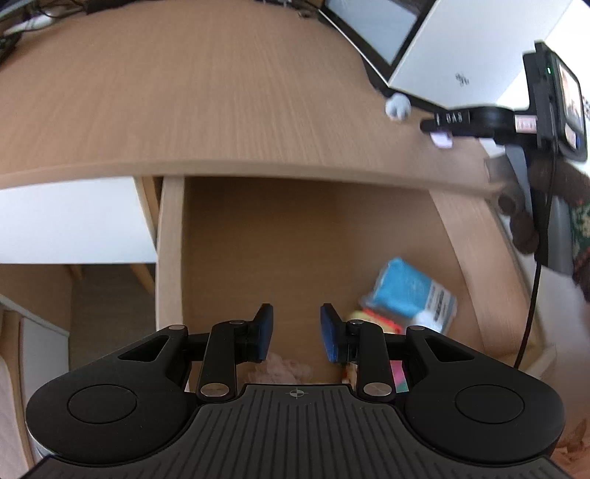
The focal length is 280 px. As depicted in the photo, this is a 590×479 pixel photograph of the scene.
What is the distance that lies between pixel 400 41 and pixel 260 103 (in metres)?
0.189

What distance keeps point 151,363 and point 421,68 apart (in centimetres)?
35.8

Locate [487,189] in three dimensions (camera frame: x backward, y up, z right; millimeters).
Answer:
(-294, 64, 250)

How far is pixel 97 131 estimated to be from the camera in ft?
0.565

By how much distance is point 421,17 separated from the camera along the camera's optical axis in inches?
8.11

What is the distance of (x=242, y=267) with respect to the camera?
286 millimetres

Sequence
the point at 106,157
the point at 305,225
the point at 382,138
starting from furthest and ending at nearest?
the point at 305,225 > the point at 382,138 > the point at 106,157

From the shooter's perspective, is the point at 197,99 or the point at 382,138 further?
the point at 382,138

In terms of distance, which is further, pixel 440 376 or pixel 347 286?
pixel 347 286

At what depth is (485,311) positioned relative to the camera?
319 mm

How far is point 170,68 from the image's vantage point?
237 millimetres

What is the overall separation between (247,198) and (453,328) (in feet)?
1.083

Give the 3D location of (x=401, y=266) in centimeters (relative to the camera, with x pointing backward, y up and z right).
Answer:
(-31.7, -3.5, 12.8)

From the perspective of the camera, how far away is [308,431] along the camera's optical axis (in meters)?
0.047

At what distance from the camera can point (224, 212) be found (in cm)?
31.0

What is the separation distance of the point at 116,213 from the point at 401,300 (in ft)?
0.961

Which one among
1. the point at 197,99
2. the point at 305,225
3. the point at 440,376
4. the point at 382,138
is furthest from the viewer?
the point at 305,225

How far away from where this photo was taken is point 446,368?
0.063m

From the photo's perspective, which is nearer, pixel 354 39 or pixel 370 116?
pixel 370 116

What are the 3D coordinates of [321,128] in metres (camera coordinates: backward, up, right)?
(-0.249, 0.105, 0.024)

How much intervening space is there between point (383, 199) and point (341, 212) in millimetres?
87

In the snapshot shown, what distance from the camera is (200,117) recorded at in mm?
210

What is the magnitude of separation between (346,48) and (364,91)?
0.169 meters
